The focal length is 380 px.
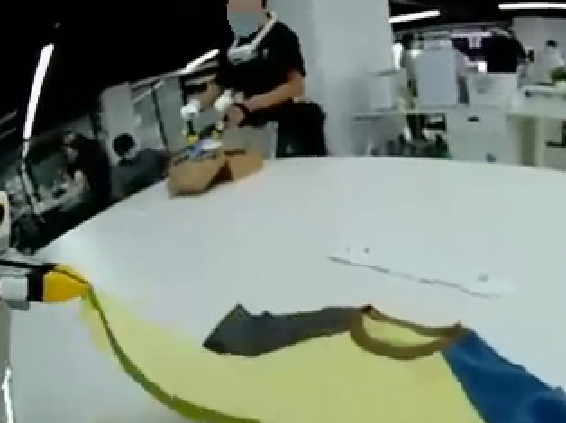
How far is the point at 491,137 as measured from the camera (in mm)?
2076

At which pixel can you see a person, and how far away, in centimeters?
[258, 69], 162.3 centimeters

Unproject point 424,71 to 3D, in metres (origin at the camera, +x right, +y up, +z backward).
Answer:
(0.855, 0.968, -2.303)

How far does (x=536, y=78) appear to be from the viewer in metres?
4.344

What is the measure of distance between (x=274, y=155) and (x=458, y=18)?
5.767 m

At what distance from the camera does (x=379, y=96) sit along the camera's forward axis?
8.658ft

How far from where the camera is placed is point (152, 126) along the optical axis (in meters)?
6.002

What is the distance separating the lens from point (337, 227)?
732mm

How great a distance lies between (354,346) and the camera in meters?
0.391

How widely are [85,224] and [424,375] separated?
5.656 ft

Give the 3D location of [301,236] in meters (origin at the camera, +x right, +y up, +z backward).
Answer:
(0.037, -0.049, -0.737)

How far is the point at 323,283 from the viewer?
0.546 meters

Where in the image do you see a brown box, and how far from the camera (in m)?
(199,170), 1.422 m

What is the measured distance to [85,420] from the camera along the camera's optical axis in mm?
399

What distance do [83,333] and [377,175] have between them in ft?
2.657

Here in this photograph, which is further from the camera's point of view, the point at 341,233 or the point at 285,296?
the point at 341,233

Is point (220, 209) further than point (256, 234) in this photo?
Yes

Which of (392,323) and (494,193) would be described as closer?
(392,323)

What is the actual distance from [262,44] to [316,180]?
84.1 cm
